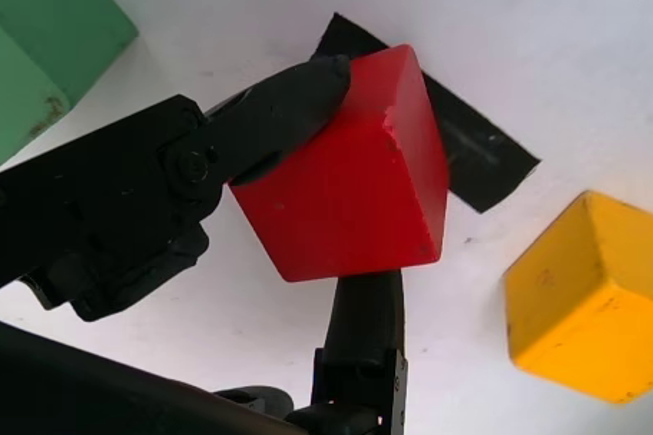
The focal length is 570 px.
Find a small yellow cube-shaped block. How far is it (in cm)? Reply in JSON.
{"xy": [613, 292], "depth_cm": 16.8}
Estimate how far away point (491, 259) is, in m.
0.229
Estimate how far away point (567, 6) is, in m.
0.156
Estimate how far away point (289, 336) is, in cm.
29.5
